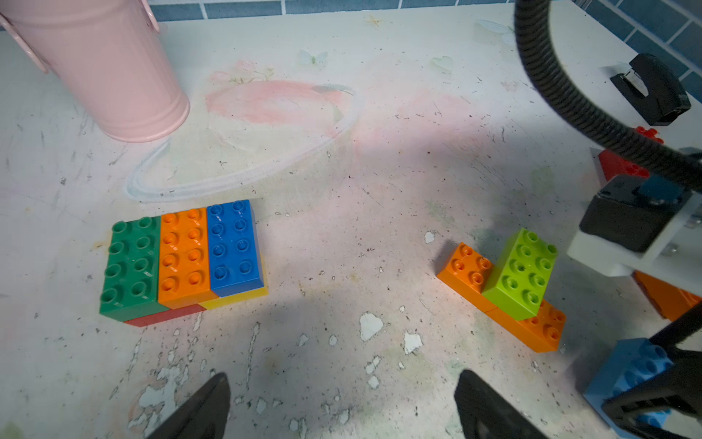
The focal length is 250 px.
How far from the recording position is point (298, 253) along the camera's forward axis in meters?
0.219

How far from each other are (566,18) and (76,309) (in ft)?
2.675

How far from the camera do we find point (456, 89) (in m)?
0.342

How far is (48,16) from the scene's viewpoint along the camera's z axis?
0.170 meters

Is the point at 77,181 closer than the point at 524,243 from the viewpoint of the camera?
No

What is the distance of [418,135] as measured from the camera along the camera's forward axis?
296 millimetres

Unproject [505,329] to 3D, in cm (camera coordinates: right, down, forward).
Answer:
(13.6, 7.4, 20.6)

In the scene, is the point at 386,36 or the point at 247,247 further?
the point at 386,36

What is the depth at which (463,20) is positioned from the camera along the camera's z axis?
43.2cm

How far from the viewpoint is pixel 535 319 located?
190mm

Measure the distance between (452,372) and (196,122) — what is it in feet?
1.119

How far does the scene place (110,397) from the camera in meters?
0.165

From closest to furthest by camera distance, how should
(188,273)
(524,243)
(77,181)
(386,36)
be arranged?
(188,273), (524,243), (77,181), (386,36)

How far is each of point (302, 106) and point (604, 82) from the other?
0.474 metres

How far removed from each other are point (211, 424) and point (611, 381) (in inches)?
10.12

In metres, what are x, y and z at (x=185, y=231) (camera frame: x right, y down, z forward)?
(-0.114, -0.002, 0.179)

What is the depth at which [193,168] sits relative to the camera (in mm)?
249

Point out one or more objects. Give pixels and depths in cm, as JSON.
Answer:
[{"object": "pink cup", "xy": [107, 68], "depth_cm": 20.5}]
